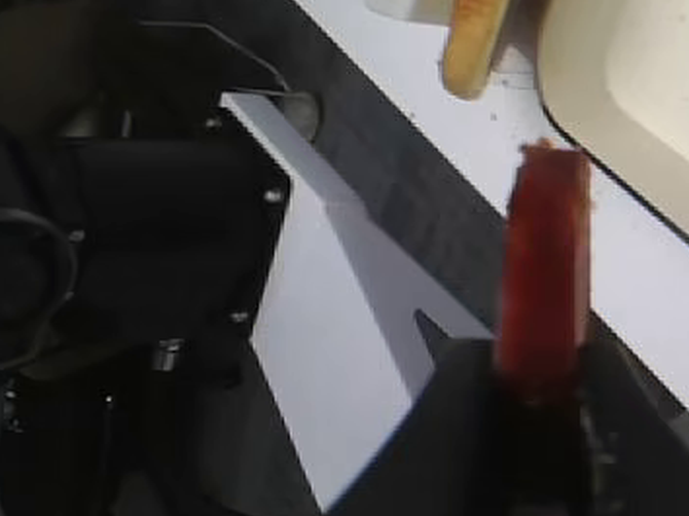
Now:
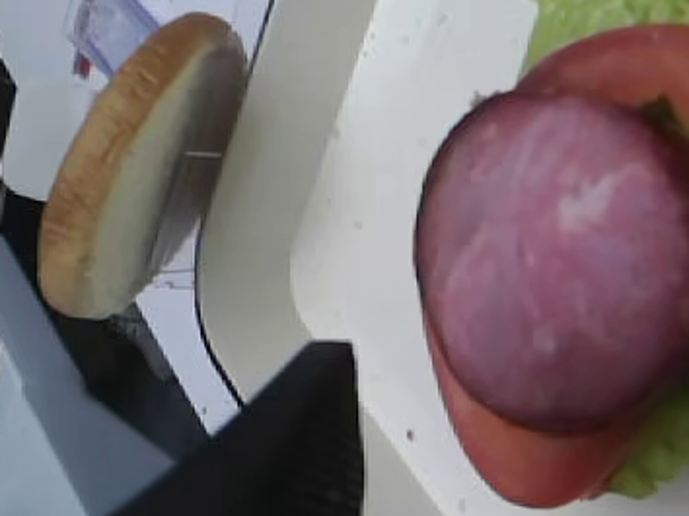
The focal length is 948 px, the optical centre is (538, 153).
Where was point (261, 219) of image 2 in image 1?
[587, 20]
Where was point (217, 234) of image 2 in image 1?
[558, 30]
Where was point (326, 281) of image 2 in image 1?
[646, 69]
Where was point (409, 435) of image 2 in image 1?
out of view
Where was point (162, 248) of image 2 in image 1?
[502, 49]
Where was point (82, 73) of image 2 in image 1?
out of view
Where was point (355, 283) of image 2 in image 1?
[679, 65]
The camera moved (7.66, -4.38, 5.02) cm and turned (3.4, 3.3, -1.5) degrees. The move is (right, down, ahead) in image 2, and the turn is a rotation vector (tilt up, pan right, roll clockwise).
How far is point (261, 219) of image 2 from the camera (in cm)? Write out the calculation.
Match in image 1: (587, 20)
Lens distortion: small
Corrected for the turn = (587, 20) rotated by (-3.4, -3.3, 1.5) degrees = (535, 78)
Parallax in x = 535 - 261 = 274 px
Pixels from centre = 535 - 538 = -3 px
Depth = (focal length * move right - pixels from centre * move ahead) / parallax = (948 * 7.66 - (-3) * 5.02) / 274 = (7261.68 - (-15.06)) / 274 = 7276.74 / 274 = 26.6 cm
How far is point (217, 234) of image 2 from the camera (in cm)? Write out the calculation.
Match in image 1: (558, 30)
Lens distortion: small
Corrected for the turn = (558, 30) rotated by (-3.4, -3.3, 1.5) degrees = (506, 87)
Parallax in x = 506 - 217 = 289 px
Pixels from centre = 506 - 538 = -32 px
Depth = (focal length * move right - pixels from centre * move ahead) / parallax = (948 * 7.66 - (-32) * 5.02) / 289 = (7261.68 - (-160.64)) / 289 = 7422.32 / 289 = 25.7 cm
